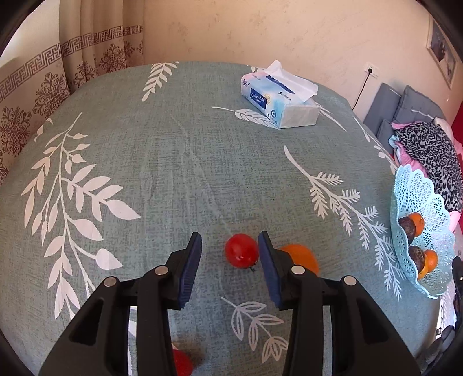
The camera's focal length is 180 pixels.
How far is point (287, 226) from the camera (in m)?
0.165
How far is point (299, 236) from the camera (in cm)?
16.0
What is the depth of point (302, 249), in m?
0.124
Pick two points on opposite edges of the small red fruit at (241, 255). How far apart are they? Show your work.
Actual span ~ 2.7 cm
Edge pixels: (239, 233), (243, 268)
Span in the image = sqrt((243 - 239)**2 + (268 - 233)**2) = 35 px
